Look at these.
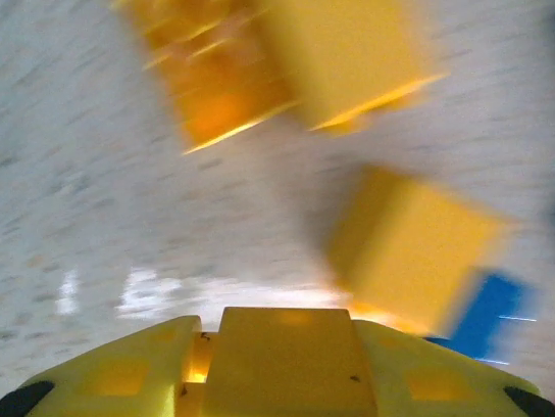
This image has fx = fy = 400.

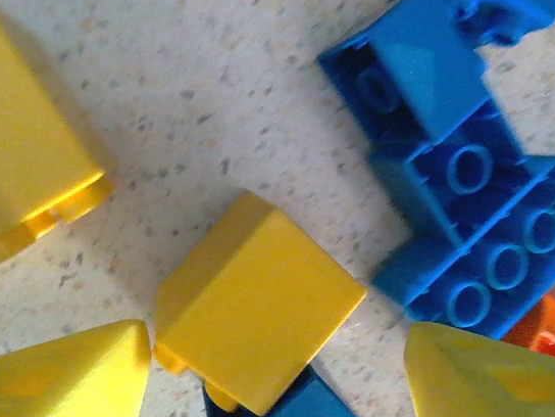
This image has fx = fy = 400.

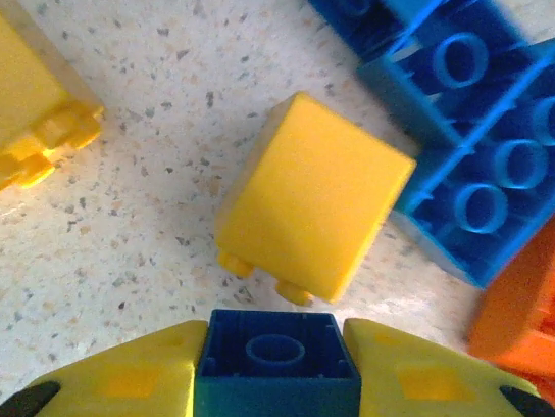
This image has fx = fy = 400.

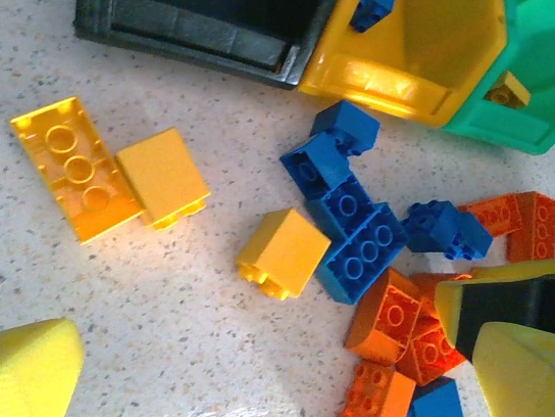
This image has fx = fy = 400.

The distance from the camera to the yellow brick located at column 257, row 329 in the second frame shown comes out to 8.8 cm.
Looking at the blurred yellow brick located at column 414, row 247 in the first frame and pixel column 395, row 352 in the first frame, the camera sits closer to pixel column 395, row 352 in the first frame.
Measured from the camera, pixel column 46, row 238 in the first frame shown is 12.2 cm away.
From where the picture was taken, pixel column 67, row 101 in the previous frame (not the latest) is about 7.9 cm away.
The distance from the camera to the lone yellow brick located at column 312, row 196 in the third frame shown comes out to 8.8 cm.
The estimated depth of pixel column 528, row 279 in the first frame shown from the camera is 15.2 cm.
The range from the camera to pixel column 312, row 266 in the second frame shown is 8.9 cm.
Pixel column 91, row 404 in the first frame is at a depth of 5.8 cm.
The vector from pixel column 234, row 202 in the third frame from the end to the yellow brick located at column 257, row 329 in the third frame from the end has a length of 3.8 cm.
